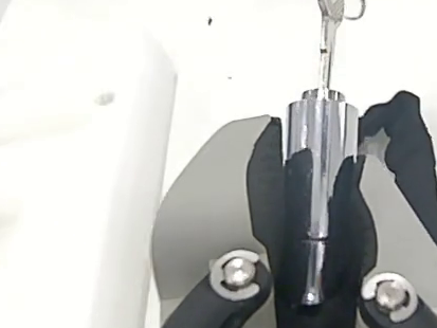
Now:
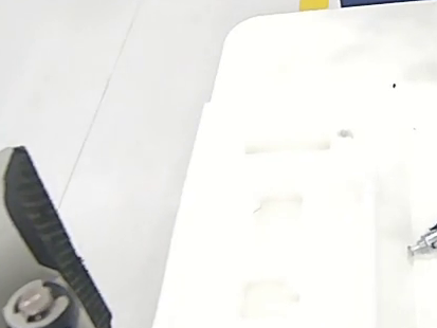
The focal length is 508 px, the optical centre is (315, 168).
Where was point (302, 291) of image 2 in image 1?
out of view
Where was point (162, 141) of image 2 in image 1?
hidden
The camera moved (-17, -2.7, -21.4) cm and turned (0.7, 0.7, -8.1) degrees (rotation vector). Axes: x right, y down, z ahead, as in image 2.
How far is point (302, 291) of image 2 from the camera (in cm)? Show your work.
Match in image 1: out of view, so can't triangulate
Estimated depth ≈ 45.7 cm
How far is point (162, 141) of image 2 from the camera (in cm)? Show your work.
Match in image 1: hidden, so can't triangulate
Estimated depth ≈ 148.2 cm
